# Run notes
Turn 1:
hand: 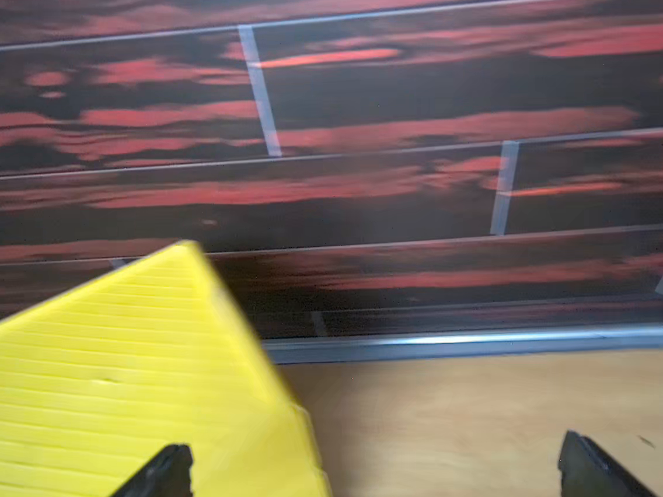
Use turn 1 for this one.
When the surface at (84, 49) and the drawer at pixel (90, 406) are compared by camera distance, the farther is the surface at (84, 49).
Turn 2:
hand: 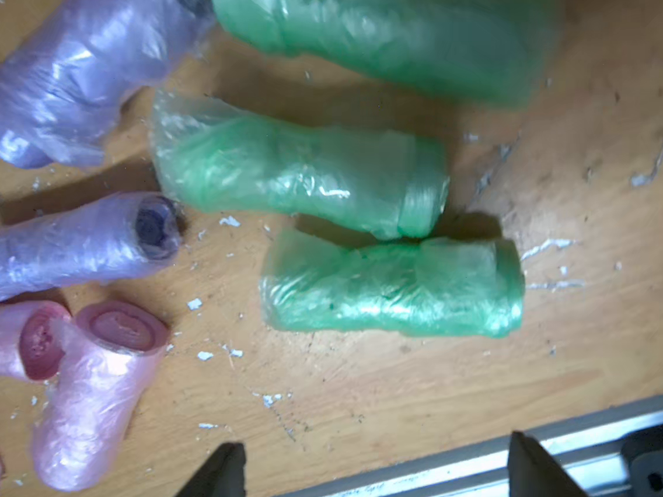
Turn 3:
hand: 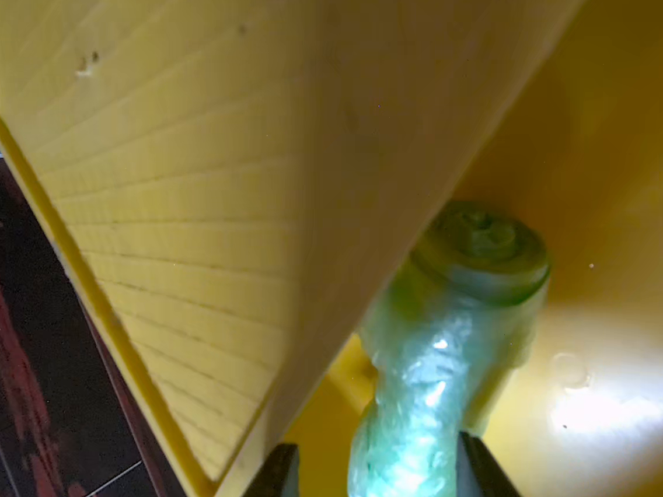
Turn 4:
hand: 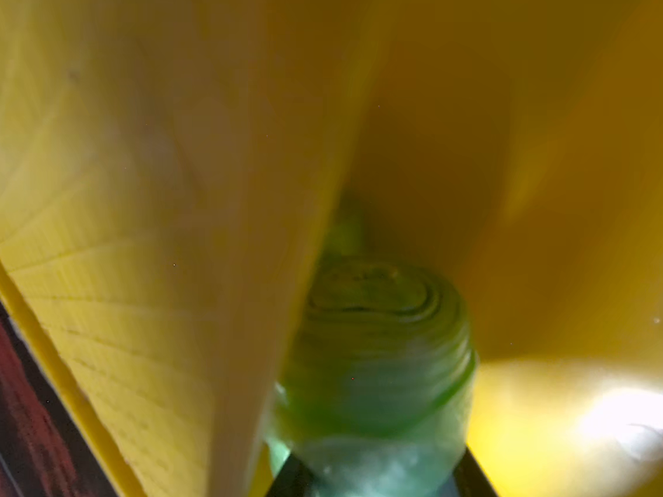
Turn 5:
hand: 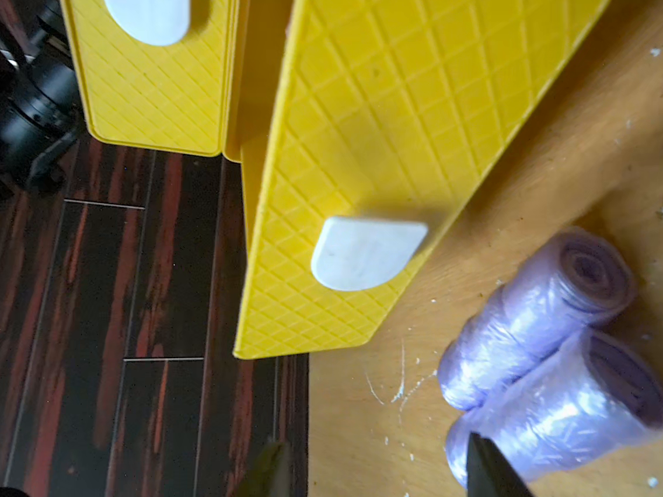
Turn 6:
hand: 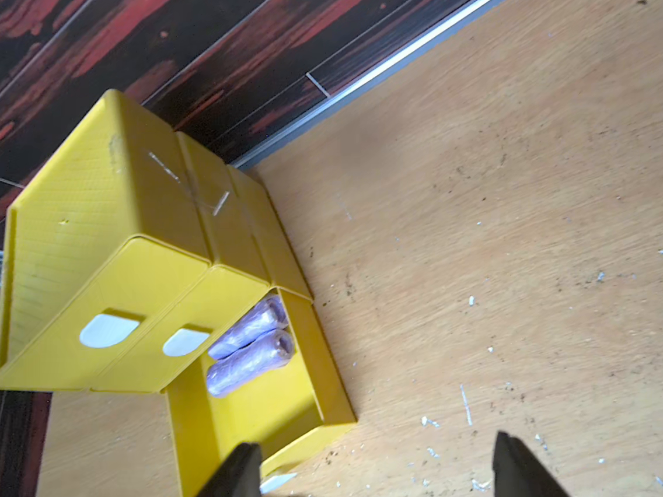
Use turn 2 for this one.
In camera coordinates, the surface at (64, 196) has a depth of 8.3 inches.
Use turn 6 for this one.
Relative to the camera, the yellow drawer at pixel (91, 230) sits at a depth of 13.7 inches.
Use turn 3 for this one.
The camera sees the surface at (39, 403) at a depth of 18.8 inches.
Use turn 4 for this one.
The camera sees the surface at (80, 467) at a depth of 18.2 inches.
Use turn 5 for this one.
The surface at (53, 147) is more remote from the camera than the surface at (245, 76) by 4.5 inches.
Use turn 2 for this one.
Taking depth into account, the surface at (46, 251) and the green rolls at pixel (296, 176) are 4.7 inches apart.
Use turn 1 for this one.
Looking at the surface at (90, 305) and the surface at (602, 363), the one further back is the surface at (602, 363).
